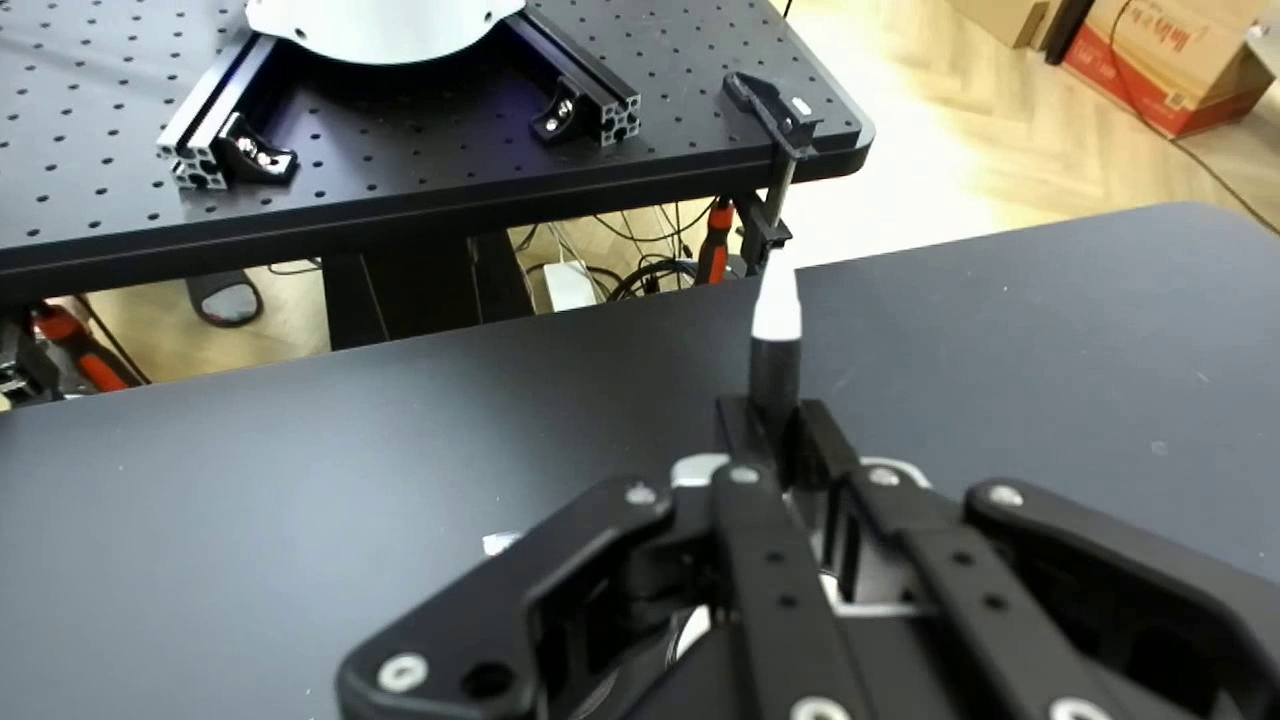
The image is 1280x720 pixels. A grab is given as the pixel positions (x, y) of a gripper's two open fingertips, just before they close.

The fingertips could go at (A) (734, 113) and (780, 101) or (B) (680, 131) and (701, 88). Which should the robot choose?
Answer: A

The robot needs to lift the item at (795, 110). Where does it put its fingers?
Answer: [[768, 153], [819, 137]]

